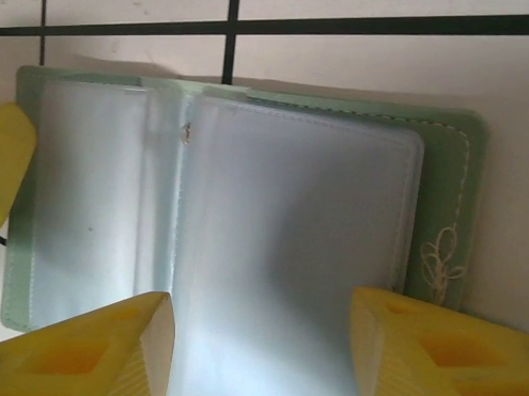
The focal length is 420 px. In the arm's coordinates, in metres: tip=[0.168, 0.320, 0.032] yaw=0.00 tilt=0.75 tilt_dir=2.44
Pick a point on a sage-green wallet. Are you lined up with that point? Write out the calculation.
Sage-green wallet: at (249, 203)
Spot straight below the gripper: (295, 293)
Offset right in the image ≈ -0.012 m
Offset up in the image ≈ 0.022 m
Image right, in the arm's axes = (cos(yaw), sin(yaw)) = (cos(0.00), sin(0.00)) = (1.000, 0.000)
Image up, in the arm's axes = (-sin(yaw), cos(yaw)) = (0.000, 1.000)
Move = offset right * image right + offset up * image up = -0.012 * (1.000, 0.000) + 0.022 * (0.000, 1.000) = (-0.012, 0.022) m
Target = tip + move = (0.168, 0.320) + (-0.012, 0.022) = (0.156, 0.342) m
Distance to move = sqrt((-0.012)^2 + 0.022^2) = 0.025 m
Lined up (within 0.02 m)? 0.025 >= 0.02, so no
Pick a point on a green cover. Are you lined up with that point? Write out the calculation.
Green cover: at (454, 133)
Spot straight below the gripper: (295, 293)
Offset right in the image ≈ 0.037 m
Offset up in the image ≈ 0.039 m
Image right, in the arm's axes = (cos(yaw), sin(yaw)) = (cos(0.00), sin(0.00)) = (1.000, 0.000)
Image up, in the arm's axes = (-sin(yaw), cos(yaw)) = (0.000, 1.000)
Move = offset right * image right + offset up * image up = 0.037 * (1.000, 0.000) + 0.039 * (0.000, 1.000) = (0.037, 0.039) m
Target = tip + move = (0.168, 0.320) + (0.037, 0.039) = (0.205, 0.359) m
Distance to move = sqrt(0.037^2 + 0.039^2) = 0.054 m
Lined up (within 0.02 m)? 0.054 >= 0.02, so no
